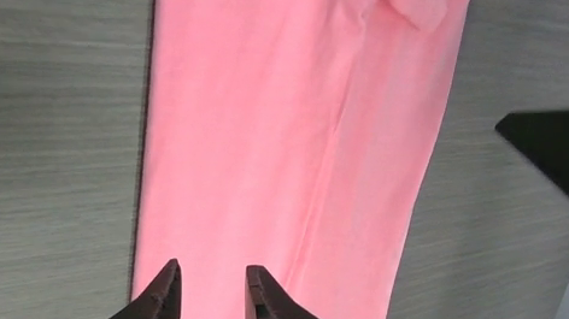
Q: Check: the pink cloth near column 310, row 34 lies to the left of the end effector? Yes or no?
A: no
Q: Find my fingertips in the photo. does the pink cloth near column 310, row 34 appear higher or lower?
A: higher
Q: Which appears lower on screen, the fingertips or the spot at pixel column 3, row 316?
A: the spot at pixel column 3, row 316
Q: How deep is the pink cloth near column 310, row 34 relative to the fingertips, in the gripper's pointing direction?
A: ~0.153 metres
